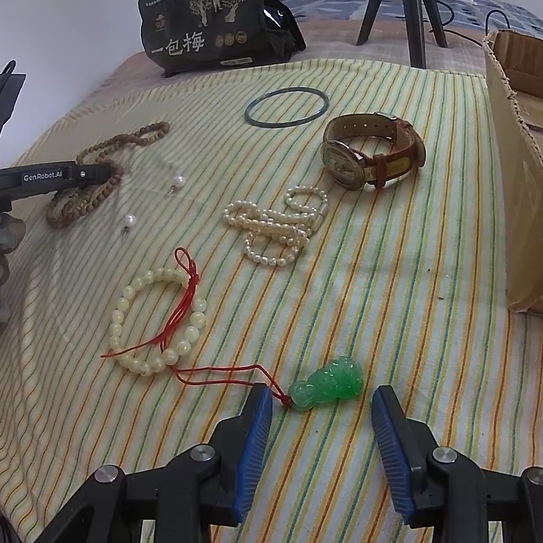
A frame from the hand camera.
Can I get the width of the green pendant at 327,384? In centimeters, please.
~1.5 centimeters
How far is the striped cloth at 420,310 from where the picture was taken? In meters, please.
~0.134 meters
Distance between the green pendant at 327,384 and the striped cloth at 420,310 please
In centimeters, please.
~5.0 centimeters
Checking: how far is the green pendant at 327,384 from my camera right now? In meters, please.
~0.124 meters
